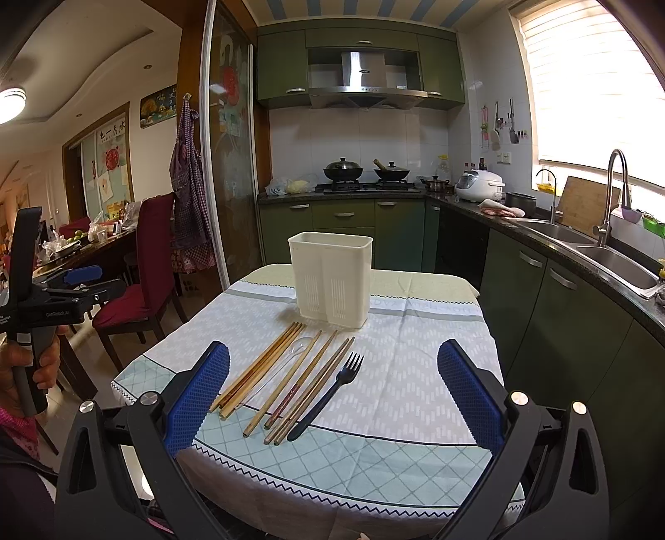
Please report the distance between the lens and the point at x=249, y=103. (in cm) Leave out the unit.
156

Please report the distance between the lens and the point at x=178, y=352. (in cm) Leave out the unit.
40

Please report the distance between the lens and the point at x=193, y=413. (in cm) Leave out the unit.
7

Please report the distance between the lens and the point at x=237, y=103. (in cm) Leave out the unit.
134

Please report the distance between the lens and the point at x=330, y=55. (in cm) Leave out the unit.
164

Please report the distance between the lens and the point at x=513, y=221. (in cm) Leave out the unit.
93

